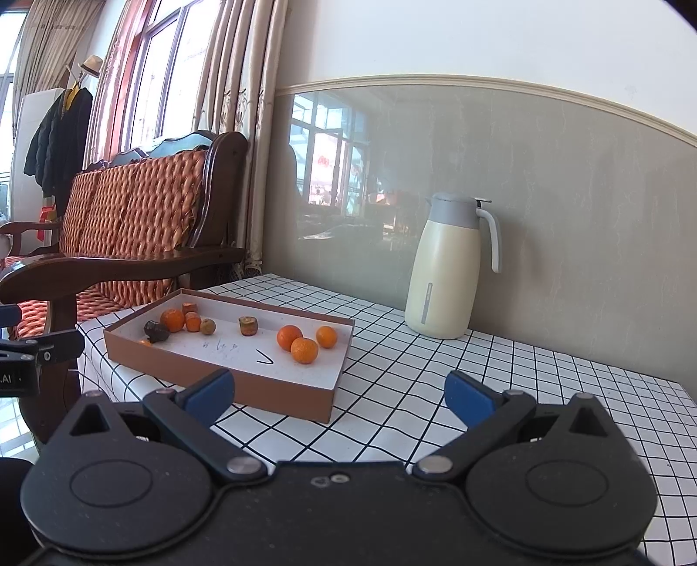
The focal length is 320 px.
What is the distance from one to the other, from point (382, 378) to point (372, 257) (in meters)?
0.408

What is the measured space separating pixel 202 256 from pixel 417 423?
65.0cm

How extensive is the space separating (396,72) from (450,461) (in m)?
0.876

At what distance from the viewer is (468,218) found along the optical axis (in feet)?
1.814

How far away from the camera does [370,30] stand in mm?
677

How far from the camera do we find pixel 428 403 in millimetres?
402

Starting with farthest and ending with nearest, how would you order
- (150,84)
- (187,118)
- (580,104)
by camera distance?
(150,84) > (187,118) > (580,104)

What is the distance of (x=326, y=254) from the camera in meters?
0.870

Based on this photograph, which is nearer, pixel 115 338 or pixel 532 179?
pixel 115 338

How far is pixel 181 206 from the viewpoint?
0.823 metres

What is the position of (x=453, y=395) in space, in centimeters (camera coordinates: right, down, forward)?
(4.6, 4.1, 12.6)

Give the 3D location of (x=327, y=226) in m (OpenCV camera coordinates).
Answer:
(-0.040, -0.189, 0.852)

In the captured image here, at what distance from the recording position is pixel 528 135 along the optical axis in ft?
1.823

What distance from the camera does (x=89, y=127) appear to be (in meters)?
1.476

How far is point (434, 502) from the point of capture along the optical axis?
0.047 m

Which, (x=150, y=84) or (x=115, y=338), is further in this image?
(x=150, y=84)

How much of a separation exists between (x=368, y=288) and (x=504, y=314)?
0.343 m

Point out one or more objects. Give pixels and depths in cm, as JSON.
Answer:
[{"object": "shallow brown box", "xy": [270, 391], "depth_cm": 34.2}, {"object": "wooden sofa", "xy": [126, 244], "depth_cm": 96.1}, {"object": "cream thermos jug", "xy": [447, 268], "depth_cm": 57.4}]
